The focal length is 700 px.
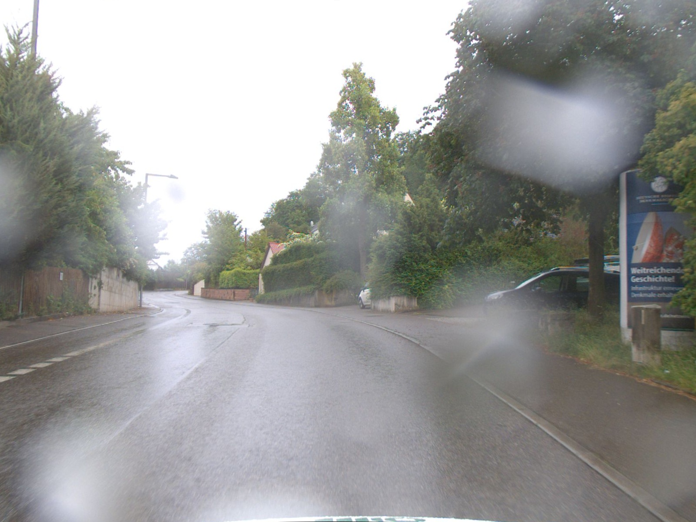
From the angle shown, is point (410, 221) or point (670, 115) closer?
point (670, 115)

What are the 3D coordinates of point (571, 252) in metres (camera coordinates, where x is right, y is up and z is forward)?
(11.89, 0.46, 37.60)

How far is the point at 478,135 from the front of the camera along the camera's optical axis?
16.9 m

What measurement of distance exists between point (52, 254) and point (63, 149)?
9.79 ft

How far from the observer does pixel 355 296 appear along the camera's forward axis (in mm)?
45643

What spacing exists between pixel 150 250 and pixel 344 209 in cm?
1386

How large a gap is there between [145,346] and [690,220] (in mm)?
9124

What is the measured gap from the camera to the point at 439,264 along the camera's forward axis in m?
30.8

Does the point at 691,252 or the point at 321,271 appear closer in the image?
the point at 691,252

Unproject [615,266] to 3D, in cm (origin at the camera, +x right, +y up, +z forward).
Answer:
(595, -11, 1574)

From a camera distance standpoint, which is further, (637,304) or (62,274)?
(62,274)

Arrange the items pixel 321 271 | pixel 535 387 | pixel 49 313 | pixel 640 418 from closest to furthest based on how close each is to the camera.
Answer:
pixel 640 418, pixel 535 387, pixel 49 313, pixel 321 271

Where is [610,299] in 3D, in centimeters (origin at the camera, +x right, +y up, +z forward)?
(580, -81, 1568)

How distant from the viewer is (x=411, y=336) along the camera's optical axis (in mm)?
15128

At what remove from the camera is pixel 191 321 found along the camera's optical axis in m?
21.2

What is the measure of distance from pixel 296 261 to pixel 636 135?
144 feet

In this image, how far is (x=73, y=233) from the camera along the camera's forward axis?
16163 mm

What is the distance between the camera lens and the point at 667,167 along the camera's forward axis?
861 cm

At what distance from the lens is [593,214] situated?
16700 millimetres

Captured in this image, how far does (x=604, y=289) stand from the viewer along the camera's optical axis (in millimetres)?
16422

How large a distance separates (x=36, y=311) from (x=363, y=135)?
33.8m

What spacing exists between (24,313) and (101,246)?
705cm

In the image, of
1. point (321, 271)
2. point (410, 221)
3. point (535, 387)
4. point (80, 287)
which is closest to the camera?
point (535, 387)
